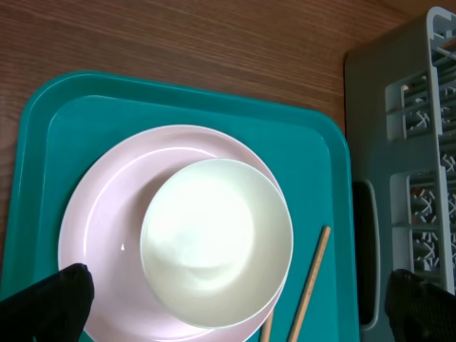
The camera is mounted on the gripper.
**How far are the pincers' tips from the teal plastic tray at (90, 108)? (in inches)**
8.1

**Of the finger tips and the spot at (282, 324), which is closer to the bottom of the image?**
the spot at (282, 324)

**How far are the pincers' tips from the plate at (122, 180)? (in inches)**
6.7

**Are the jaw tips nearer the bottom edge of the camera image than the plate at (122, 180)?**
yes

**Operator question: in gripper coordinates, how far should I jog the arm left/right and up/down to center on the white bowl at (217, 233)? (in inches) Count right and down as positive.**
(-0.8, 3.7)

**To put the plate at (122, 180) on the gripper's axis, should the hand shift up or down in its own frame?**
down

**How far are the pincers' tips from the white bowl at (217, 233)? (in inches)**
6.9

